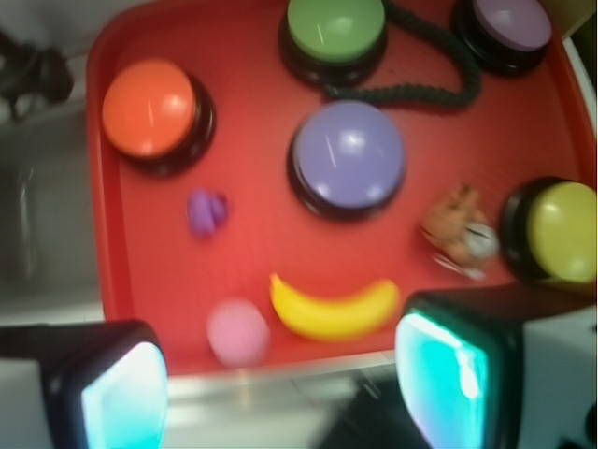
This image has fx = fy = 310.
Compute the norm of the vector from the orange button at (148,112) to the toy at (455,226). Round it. 0.23 m
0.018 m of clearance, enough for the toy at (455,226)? no
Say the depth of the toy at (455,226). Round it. 0.20 m
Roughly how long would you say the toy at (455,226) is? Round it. 0.06 m
